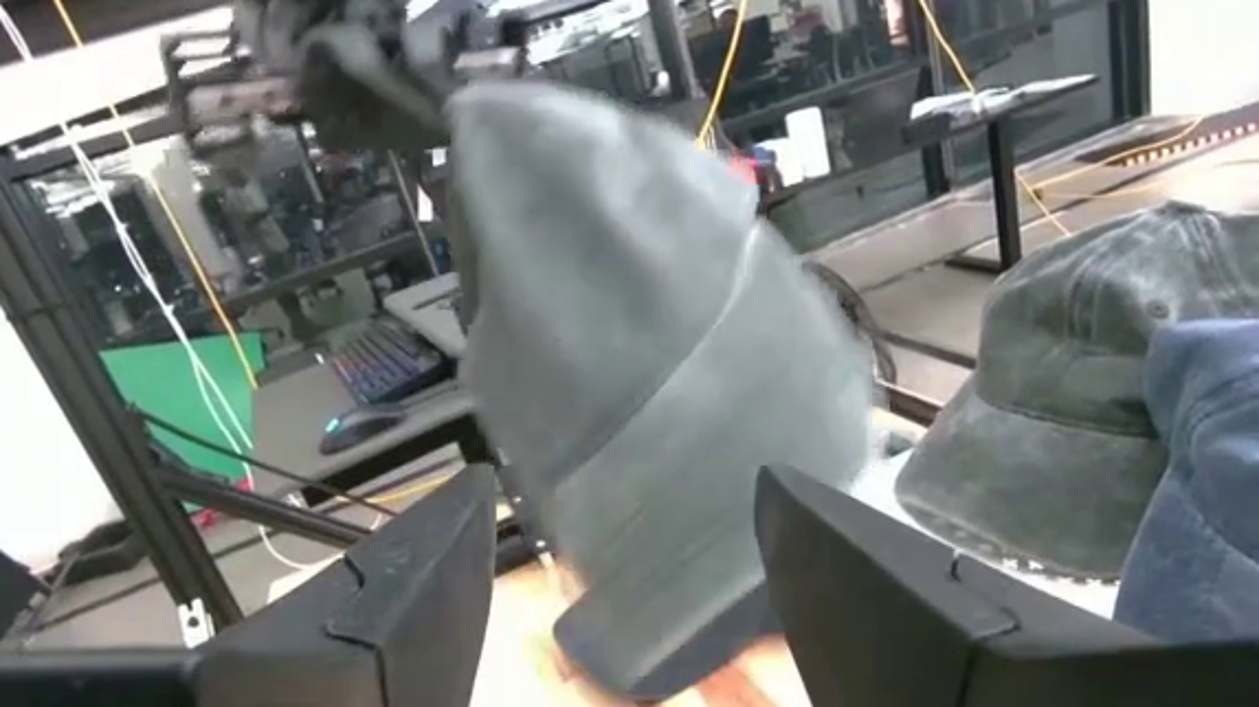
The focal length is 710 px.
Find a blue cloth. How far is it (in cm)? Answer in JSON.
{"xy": [1187, 596], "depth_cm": 27.4}
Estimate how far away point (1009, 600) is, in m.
0.064
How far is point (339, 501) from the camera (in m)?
1.036
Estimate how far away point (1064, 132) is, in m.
4.520
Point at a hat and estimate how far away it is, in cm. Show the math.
Position in the image: (1031, 470)
Edges: (993, 548), (1176, 205)
Span in the image = sqrt((1176 - 993)^2 + (548 - 205)^2) = 389 px
Real span ≈ 20.2 cm
Depth = focal length * real span / span in the image = 710 * 20.2 / 389 = 36.9 cm
